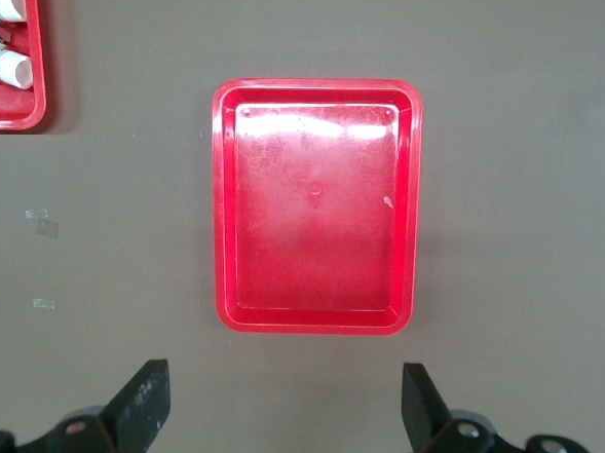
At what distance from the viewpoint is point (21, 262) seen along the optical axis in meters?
0.58

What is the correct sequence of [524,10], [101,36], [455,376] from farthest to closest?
[455,376] → [101,36] → [524,10]

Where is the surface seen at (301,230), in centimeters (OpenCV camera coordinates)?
(-0.1, 0.6, 54.9)

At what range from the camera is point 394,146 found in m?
0.53

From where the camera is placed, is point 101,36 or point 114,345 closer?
point 101,36

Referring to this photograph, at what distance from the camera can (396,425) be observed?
584mm

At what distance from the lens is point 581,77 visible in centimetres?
49.9

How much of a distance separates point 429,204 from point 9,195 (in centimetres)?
58.6

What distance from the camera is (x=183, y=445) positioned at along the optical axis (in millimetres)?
608

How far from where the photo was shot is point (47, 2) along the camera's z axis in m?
0.53

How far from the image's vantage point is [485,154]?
1.708 ft

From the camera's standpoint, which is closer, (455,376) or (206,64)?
(206,64)

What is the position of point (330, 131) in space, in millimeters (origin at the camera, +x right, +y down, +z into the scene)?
(37, -125, 527)

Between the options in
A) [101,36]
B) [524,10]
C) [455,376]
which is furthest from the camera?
[455,376]

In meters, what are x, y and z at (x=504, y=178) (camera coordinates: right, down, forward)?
(0.272, -0.065, 0.524)

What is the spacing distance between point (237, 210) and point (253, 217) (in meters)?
0.02

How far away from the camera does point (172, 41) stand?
0.53 metres

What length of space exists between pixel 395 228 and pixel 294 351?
0.754 feet

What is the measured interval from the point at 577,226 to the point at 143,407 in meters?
0.59

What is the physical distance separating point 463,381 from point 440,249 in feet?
0.66

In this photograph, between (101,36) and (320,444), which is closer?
(101,36)

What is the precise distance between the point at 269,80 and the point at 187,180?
0.17 meters

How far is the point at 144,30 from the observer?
1.721 feet
